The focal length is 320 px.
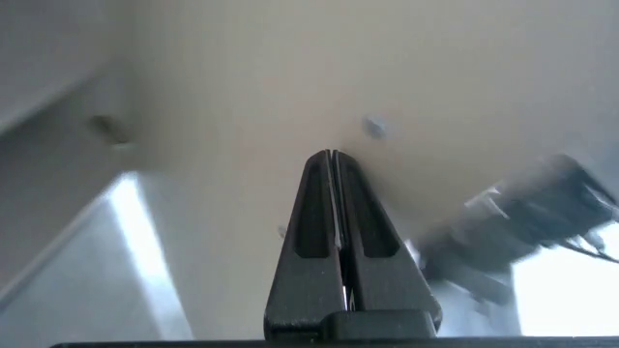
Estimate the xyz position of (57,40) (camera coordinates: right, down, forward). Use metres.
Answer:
(-0.309, -0.170, 0.384)

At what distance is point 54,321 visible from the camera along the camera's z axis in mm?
571

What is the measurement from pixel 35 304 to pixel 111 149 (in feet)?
1.016

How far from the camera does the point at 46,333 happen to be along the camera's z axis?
560mm

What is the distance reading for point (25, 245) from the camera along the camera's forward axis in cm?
48.5

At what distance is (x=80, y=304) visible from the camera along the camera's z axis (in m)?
0.602

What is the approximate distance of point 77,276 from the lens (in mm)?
615

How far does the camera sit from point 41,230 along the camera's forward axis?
0.504 meters

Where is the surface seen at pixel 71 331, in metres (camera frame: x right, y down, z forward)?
(-0.441, 0.284, 0.579)

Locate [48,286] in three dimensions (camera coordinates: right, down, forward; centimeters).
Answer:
(-48.7, 20.4, 58.5)

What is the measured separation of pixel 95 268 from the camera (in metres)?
0.639

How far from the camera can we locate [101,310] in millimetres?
616

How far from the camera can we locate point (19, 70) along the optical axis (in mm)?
349
